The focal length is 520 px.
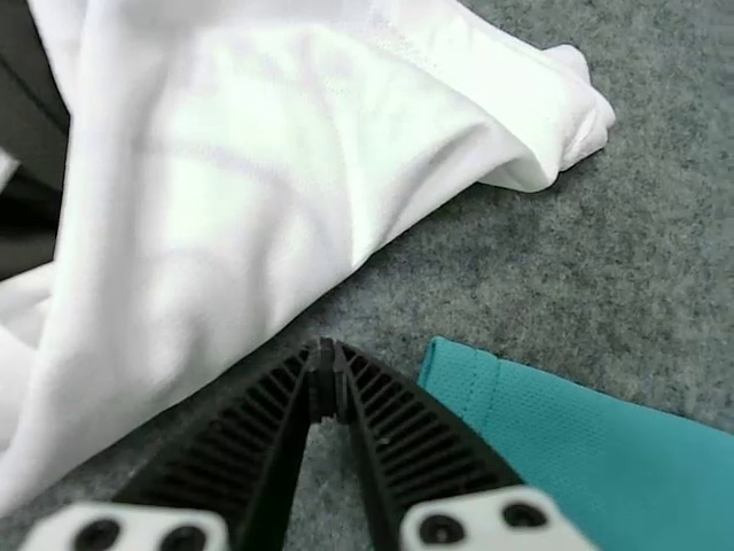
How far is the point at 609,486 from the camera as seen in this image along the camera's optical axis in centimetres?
14.9

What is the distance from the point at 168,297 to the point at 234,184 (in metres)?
0.030

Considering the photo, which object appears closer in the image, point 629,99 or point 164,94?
point 164,94

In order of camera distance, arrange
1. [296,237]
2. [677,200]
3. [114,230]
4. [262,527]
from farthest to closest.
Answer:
[677,200]
[296,237]
[114,230]
[262,527]

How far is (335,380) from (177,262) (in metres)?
0.044

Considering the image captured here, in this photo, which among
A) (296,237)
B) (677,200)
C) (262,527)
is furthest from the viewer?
(677,200)

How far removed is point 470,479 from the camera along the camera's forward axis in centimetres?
8.1

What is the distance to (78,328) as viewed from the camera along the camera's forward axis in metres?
0.099

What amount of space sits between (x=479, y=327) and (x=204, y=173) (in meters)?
0.091

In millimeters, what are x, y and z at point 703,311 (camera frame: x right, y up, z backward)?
(110, -13, -164)

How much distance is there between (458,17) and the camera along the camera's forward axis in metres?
0.159

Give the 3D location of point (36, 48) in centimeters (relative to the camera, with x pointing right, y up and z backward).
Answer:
(-6.3, 4.4, -10.4)

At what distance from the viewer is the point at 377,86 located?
0.449ft

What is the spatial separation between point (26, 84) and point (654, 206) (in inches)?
6.90

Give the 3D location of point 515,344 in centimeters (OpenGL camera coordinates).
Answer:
(4.9, -2.3, -15.8)

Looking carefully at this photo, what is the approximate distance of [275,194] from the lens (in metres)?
0.126

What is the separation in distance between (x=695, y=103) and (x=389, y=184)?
119mm

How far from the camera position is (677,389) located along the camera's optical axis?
15.9 cm

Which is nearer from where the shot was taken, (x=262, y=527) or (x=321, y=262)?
(x=262, y=527)

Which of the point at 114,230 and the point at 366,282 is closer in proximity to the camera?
the point at 114,230

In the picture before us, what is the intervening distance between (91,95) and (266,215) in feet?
0.142

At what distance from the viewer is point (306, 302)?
0.141 meters

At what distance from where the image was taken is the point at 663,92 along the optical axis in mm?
177
